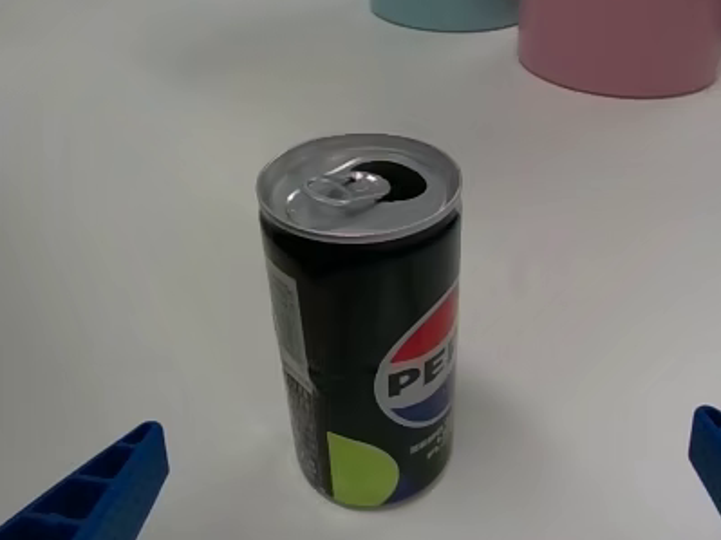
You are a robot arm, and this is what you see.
The can near <360, 344> has a width of 4.8 cm.
From one end to the other, the can near <360, 344> is roughly 11.3 cm.
